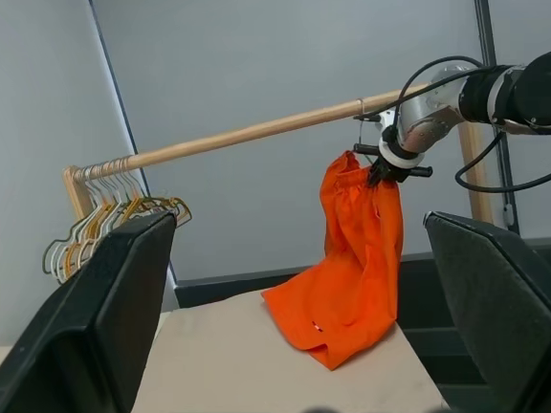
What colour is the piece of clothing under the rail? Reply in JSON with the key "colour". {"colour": "orange"}
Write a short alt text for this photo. A robot arm holds a garment at a wooden clothes rail, seen between the dark fingers of another gripper.
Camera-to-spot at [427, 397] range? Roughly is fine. 15 inches
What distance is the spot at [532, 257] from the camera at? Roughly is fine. 3 inches
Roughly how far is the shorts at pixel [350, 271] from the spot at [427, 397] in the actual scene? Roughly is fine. 11 inches
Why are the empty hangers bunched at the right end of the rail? The empty hangers are actually bunched at the left end of the rail, and the photo doesn't show why.
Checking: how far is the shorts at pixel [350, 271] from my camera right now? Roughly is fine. 26 inches
